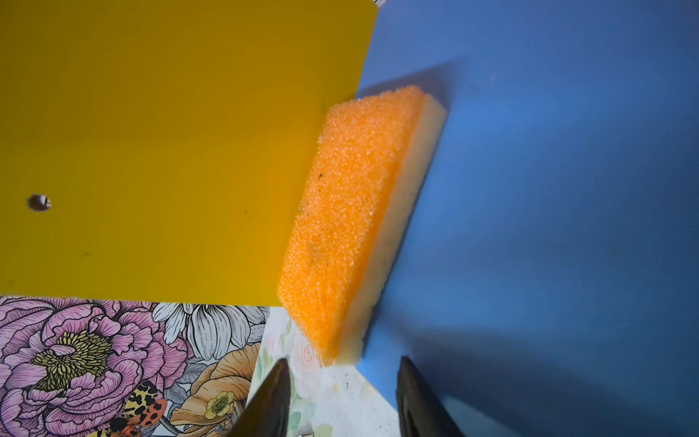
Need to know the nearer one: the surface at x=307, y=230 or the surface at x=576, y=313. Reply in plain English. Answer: I'd say the surface at x=576, y=313.
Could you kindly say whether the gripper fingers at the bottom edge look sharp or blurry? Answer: The gripper fingers look somewhat blurry.
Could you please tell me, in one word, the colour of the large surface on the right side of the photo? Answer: Blue
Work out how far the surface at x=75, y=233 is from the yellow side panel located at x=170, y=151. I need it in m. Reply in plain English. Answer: It comes to 0.049 m.
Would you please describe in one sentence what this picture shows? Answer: A two-layered sponge rests between yellow and blue surfaces, with a floral-patterned surface at the lower left and two dark gripper fingers at the bottom edge.
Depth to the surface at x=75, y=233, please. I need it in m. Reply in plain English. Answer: Estimated at 0.102 m.
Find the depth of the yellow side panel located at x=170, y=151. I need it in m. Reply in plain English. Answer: It's roughly 0.114 m from the lens.
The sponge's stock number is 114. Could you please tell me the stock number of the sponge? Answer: The sponge's stock number is 114.
